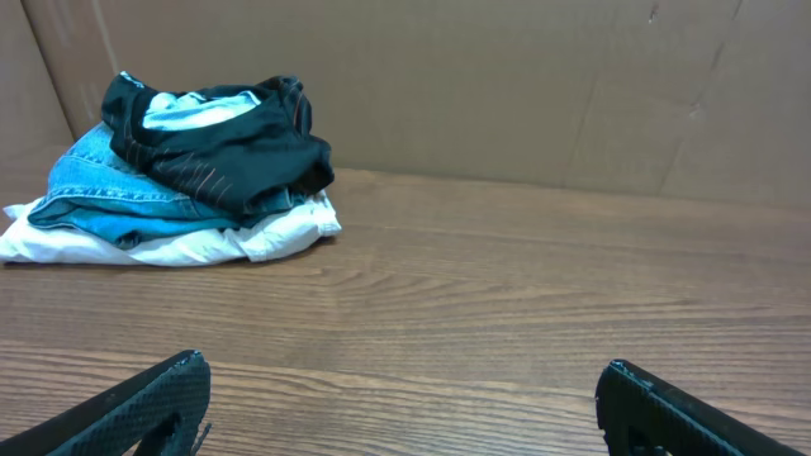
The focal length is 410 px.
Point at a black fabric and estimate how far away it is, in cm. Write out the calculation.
Pixel: (241, 158)
Edges: (110, 144), (328, 146)
Apparent size = sqrt((328 - 110)^2 + (146 - 144)^2) = 218 px
True size ≈ 21.2 cm
Depth = focal length * true size / apparent size = 410 * 21.2 / 218 = 39.9 cm
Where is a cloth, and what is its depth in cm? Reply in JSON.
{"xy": [283, 234], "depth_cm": 39.1}
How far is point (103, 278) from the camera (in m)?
0.36
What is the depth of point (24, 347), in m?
0.29
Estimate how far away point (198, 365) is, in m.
0.09
